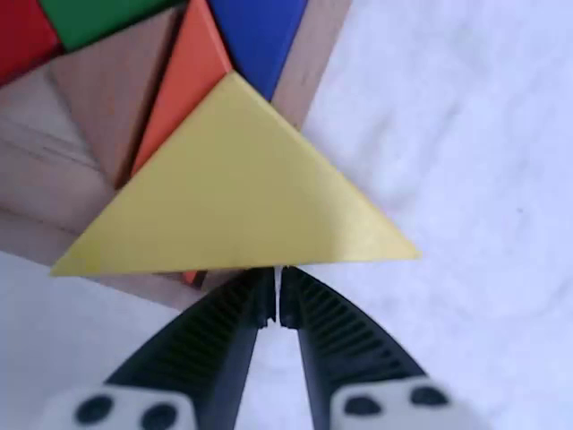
(1) When you look at this photo, can you tell me which of the two, pixel (x=36, y=313) or pixel (x=380, y=402), is positioned farther away from the camera that took it?
Solution: pixel (x=36, y=313)
(2) Length of the straight line joining the yellow triangle at pixel (x=238, y=193) and pixel (x=410, y=385)? No need to be exact. Spell it out.
Solution: six centimetres
(3) The yellow triangle at pixel (x=238, y=193) is how far from the camera? No need to be exact. Spell it out.
Solution: ten centimetres
(4) Give me the depth of pixel (x=410, y=385). No need to be exact. Spell it out.
Solution: eight centimetres
(5) What's the distance from my viewpoint to pixel (x=429, y=147)? No need to be exact. Spell it out.
Solution: eleven centimetres
